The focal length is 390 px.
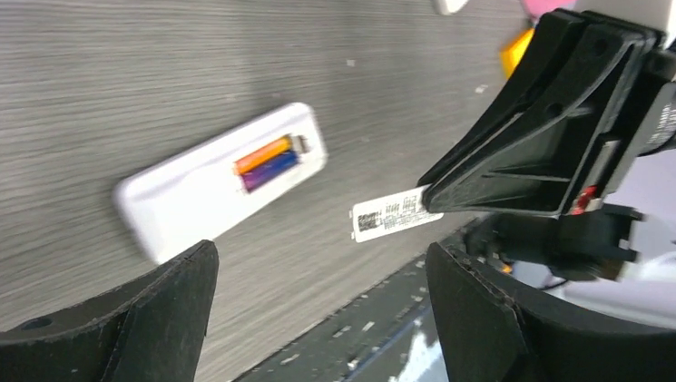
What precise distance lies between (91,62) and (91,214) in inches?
2.86

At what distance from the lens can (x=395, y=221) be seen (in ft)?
0.725

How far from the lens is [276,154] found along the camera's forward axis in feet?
0.797

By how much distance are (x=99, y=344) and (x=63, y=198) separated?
5.62 inches

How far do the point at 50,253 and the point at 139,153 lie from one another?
0.203 feet

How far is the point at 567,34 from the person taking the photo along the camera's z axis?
19.9 cm

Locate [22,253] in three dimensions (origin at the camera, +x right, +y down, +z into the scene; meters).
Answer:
(-0.139, 0.028, 0.170)

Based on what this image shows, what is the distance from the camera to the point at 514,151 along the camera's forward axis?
21.3cm

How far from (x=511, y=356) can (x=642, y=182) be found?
0.765m

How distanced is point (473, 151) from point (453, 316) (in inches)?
4.71

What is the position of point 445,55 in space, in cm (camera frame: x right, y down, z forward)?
(11.3, -14.3, 41.7)

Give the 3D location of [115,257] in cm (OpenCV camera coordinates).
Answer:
(-11.3, 3.4, 19.7)

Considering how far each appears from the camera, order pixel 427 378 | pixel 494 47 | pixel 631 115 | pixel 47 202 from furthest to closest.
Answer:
1. pixel 494 47
2. pixel 427 378
3. pixel 631 115
4. pixel 47 202

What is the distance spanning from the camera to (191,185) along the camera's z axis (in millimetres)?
203

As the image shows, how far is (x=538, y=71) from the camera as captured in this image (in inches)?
8.25

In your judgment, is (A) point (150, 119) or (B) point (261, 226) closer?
(A) point (150, 119)

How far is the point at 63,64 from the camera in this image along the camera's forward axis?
17.8 cm

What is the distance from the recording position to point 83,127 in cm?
18.4

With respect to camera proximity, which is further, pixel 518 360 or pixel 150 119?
pixel 150 119

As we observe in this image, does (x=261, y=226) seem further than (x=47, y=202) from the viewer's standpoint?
Yes

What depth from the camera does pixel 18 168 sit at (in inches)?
6.60

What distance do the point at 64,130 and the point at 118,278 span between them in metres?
0.076

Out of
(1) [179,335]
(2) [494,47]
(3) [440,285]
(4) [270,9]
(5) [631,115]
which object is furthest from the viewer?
(2) [494,47]
